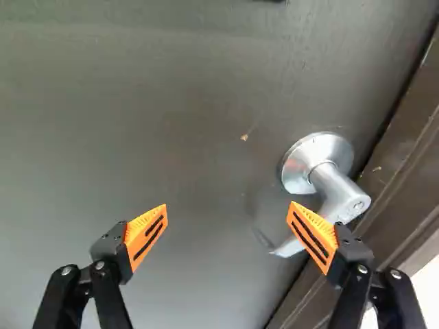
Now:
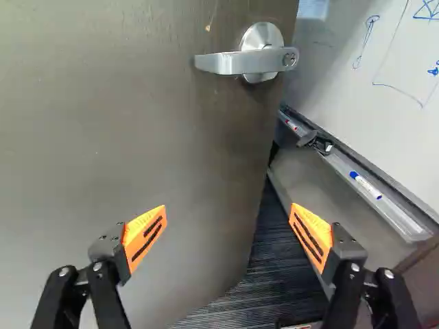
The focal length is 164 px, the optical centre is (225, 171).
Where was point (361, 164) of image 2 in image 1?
hidden
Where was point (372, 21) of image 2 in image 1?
hidden
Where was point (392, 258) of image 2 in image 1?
hidden
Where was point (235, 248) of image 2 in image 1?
hidden
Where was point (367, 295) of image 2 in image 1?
on the gripper
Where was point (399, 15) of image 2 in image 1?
hidden
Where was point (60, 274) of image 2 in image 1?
on the gripper
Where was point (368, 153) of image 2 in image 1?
hidden
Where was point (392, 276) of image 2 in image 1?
on the gripper
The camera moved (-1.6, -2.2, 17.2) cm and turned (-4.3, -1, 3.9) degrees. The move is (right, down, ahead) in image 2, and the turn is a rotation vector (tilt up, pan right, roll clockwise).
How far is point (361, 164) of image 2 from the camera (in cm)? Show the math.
Match in image 1: hidden, so can't triangulate
Depth by eye ≈ 55.6 cm
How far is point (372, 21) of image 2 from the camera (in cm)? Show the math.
Match in image 1: hidden, so can't triangulate
Depth by eye ≈ 47.5 cm
